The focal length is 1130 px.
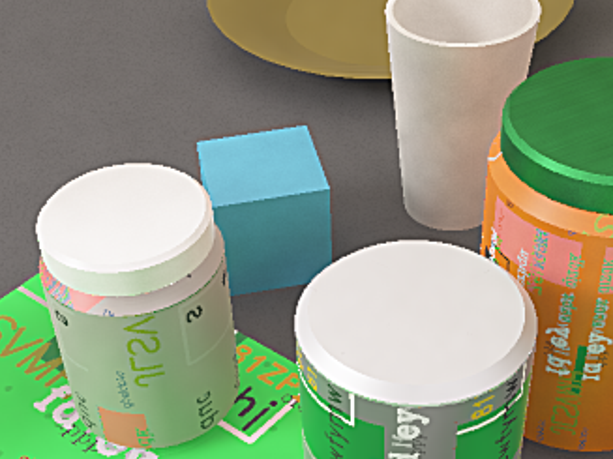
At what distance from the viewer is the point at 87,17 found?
75.1 cm

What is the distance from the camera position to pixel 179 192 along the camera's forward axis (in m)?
0.422

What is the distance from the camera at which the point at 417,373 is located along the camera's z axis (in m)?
0.325

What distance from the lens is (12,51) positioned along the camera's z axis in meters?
0.721

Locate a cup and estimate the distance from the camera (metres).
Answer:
[454,87], 0.500 metres

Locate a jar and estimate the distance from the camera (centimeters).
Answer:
(139, 304), 39.9 centimeters
